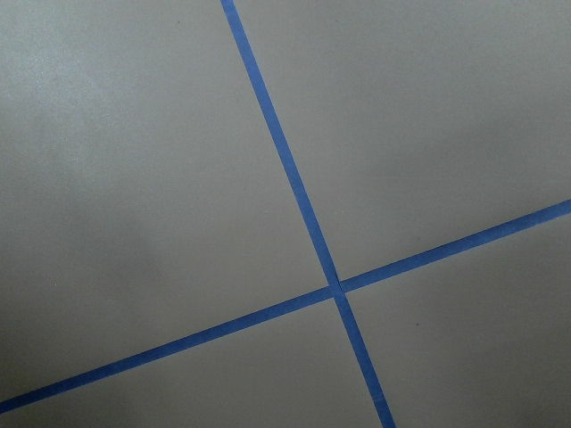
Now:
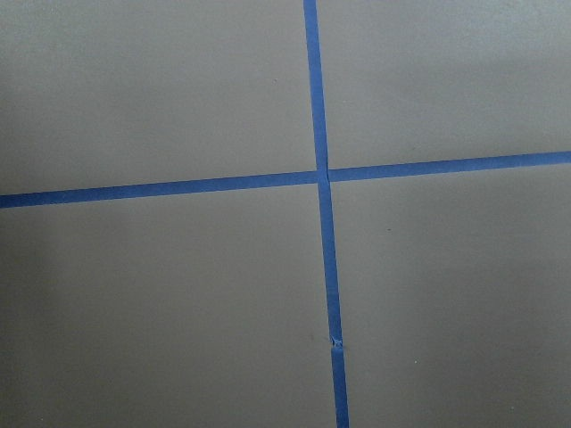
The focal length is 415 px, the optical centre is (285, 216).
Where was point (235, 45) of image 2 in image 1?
[220, 190]
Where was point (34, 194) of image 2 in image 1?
[86, 373]
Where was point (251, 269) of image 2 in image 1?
[294, 396]
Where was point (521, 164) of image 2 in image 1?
[537, 222]
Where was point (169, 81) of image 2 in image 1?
[171, 241]
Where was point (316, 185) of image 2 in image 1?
[332, 299]
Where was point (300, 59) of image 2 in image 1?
[282, 185]
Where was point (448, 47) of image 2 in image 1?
[424, 129]
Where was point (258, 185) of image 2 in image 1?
[278, 315]
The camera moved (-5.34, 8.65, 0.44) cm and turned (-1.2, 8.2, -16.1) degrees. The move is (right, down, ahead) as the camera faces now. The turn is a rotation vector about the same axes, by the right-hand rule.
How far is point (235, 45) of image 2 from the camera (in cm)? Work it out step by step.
In image 1: (220, 190)
Lens distortion: small
With the camera's turn undone = (220, 190) rotated by (1.2, -8.2, 16.1) degrees = (169, 154)
Disparity in y = 154 − 45 = 109 px
Pixels from centre = 154 − 216 = -62 px
Depth = (focal length × move down − pixels from centre × move ahead) ÷ disparity = (415 × 8.65 − (-62) × 0.44) ÷ 109 = (3589.75 − (-27.28)) ÷ 109 = 3617.03 ÷ 109 = 33.2 cm
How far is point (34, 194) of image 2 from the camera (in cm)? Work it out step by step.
In image 1: (86, 373)
Lens distortion: small
With the camera's turn undone = (86, 373) rotated by (1.2, -8.2, 16.1) degrees = (-30, 302)
Disparity in y = 302 − 194 = 108 px
Pixels from centre = 302 − 216 = 86 px
Depth = (focal length × move down − pixels from centre × move ahead) ÷ disparity = (415 × 8.65 − 86 × 0.44) ÷ 108 = (3589.75 − 37.84) ÷ 108 = 3551.91 ÷ 108 = 32.9 cm
